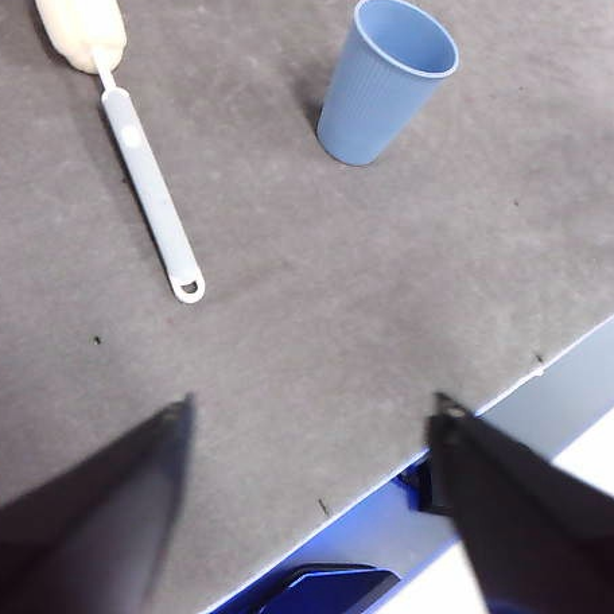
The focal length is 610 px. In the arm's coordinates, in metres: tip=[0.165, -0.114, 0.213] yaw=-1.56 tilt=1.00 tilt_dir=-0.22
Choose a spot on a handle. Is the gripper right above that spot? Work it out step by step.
Handle: at (182, 267)
Going straight down, the gripper lands at: (166, 583)
Offset right in the picture: about -0.016 m, after correcting for the viewing angle (in raw pixels, the point is right of the landing spot)
Offset up in the picture: about 0.176 m
Picture right, in the arm's axes = (cos(yaw), sin(yaw)) = (cos(-1.56), sin(-1.56)) = (0.011, -1.000)
Picture up, in the arm's axes = (-sin(yaw), cos(yaw)) = (1.000, 0.011)
Move = offset right * picture right + offset up * picture up = -0.016 * (0.011, -1.000) + 0.176 * (1.000, 0.011) = (0.176, 0.018) m
New position = tip + move = (0.165, -0.114) + (0.176, 0.018) = (0.341, -0.096) m
Length of the move = sqrt(0.176^2 + 0.018^2) = 0.177 m
Lined up (within 0.02 m)? 0.177 >= 0.02, so no
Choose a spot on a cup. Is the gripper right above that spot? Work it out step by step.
Cup: at (400, 41)
Going straight down, the gripper lands at: (166, 583)
Offset right in the picture: about 0.120 m
Offset up in the picture: about 0.382 m
Picture right, in the arm's axes = (cos(yaw), sin(yaw)) = (cos(-1.56), sin(-1.56)) = (0.011, -1.000)
Picture up, in the arm's axes = (-sin(yaw), cos(yaw)) = (1.000, 0.011)
Move = offset right * picture right + offset up * picture up = 0.120 * (0.011, -1.000) + 0.382 * (1.000, 0.011) = (0.383, -0.116) m
New position = tip + move = (0.165, -0.114) + (0.383, -0.116) = (0.548, -0.230) m
Length of the move = sqrt(0.383^2 + (-0.116)^2) = 0.400 m
Lined up (within 0.02 m)? 0.400 >= 0.02, so no
